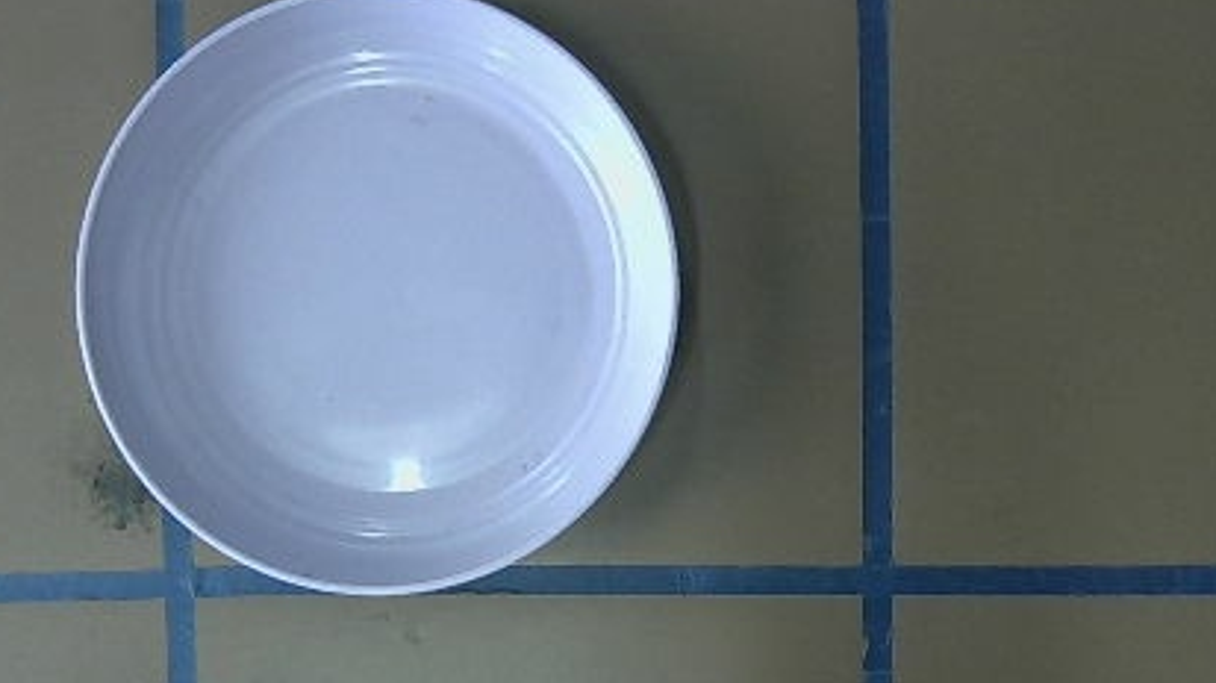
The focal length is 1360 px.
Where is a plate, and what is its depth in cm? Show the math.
Location: (375, 289)
Edges: (76, 319), (680, 259)
Size in pixels = sqrt((680 - 76)^2 + (319 - 259)^2) = 607 px
Actual size: about 19.9 cm
Distance from the camera = focal length * actual size / size in pixels = 1360 * 19.9 / 607 = 44.6 cm
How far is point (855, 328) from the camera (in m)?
0.455
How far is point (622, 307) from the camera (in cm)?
45.1
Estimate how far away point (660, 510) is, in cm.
46.0
